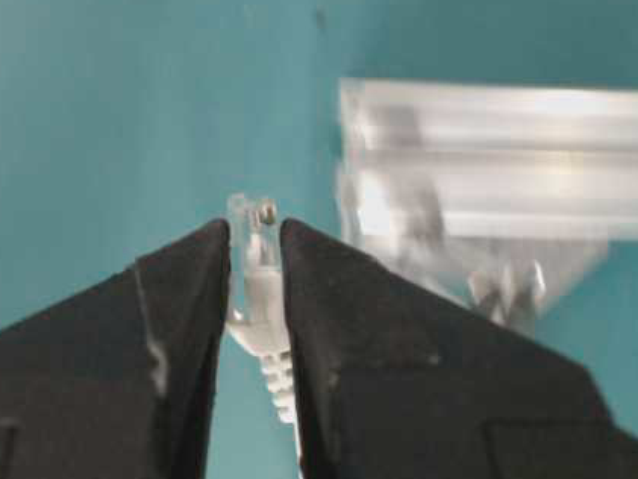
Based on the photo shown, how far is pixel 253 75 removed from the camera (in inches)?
9.65

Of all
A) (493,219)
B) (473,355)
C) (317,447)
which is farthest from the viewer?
(493,219)

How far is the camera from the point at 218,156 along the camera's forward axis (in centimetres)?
24.7

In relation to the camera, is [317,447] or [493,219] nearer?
[317,447]

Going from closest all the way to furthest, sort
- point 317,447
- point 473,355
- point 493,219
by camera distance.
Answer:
point 473,355 → point 317,447 → point 493,219

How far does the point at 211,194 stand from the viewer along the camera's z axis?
0.248 m

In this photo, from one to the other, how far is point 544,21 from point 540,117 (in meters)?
0.032

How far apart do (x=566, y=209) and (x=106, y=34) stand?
118 mm

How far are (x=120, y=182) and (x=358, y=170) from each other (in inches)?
2.34

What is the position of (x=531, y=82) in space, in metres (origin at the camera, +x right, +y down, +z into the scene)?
(0.055, -0.041, 0.258)

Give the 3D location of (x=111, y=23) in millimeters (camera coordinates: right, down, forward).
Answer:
(-51, -53, 237)

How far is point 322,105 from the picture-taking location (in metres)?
0.249

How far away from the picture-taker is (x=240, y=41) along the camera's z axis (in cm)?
24.3

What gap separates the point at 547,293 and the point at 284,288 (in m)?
0.118

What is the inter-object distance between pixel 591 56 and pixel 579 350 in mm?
80

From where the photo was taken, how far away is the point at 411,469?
7.9cm

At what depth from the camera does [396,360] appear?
93 millimetres

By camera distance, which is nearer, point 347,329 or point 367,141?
point 347,329

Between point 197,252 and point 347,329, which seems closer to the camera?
point 347,329

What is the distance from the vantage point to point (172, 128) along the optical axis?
244 mm

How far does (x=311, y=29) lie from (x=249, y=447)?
0.361 feet

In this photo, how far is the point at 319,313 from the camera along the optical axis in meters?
0.108

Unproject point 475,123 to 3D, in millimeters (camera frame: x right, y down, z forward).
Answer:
(37, -28, 237)
